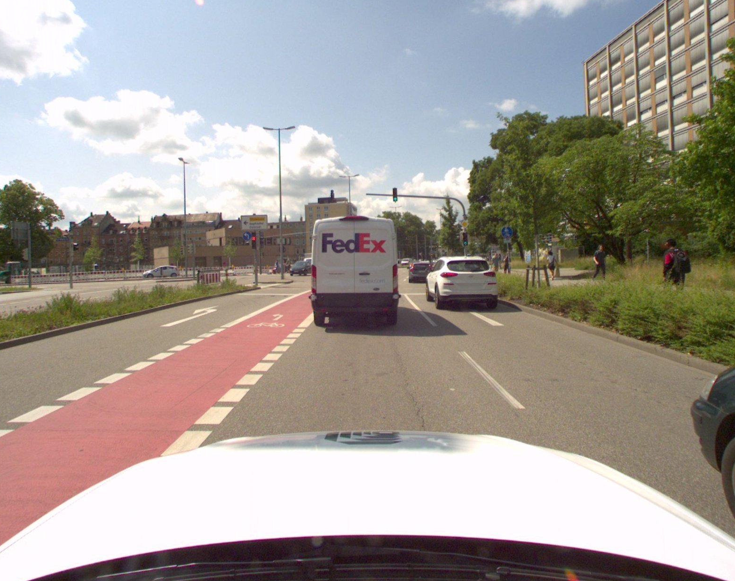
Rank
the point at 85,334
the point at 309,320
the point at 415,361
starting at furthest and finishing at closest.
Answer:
the point at 309,320 > the point at 85,334 > the point at 415,361

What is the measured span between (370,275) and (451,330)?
6.87 feet

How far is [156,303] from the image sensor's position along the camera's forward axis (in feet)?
48.7

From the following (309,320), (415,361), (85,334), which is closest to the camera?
(415,361)

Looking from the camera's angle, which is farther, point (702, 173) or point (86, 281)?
point (86, 281)

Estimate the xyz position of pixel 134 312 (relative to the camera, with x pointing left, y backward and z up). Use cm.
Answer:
(662, -1283, -61)

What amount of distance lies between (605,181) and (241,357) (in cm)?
2819

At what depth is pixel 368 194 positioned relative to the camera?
28.1 m

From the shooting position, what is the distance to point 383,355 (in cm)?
751

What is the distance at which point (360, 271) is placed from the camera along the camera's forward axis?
9.93 metres

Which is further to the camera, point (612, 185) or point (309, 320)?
point (612, 185)

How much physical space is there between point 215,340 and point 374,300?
335cm

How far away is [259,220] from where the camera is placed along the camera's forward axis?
28878 millimetres

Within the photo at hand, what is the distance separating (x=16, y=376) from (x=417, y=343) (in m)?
6.25

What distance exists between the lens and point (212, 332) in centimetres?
987

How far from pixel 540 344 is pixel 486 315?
450cm

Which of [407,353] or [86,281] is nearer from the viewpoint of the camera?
[407,353]

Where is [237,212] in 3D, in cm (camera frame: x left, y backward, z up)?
(825, -2850, 488)

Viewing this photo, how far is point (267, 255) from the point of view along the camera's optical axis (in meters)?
79.3

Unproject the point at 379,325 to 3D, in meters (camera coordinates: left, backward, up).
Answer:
(-0.27, -10.75, -0.80)

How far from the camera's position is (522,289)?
1579 centimetres

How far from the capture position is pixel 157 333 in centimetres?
985

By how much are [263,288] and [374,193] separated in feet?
29.3
